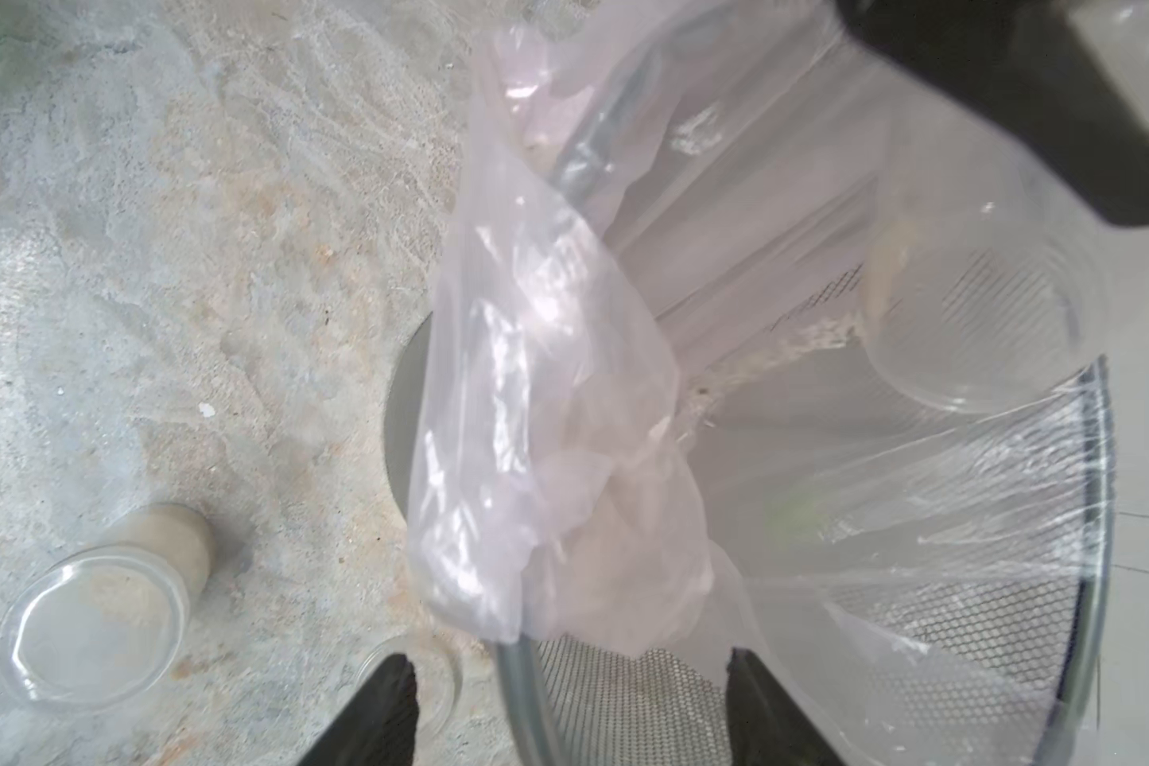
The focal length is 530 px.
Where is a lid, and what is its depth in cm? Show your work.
Pixel: (89, 638)
Endpoints: (58, 564), (128, 697)
Apparent span = sqrt((128 - 58)^2 + (697 - 564)^2) = 150 px
Actual span: about 5.5 cm
Distance from the camera = focal length * actual span / apparent span = 530 * 5.5 / 150 = 19.4 cm
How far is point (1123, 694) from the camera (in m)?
0.387
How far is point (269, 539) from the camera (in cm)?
33.1
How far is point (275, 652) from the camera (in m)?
0.330
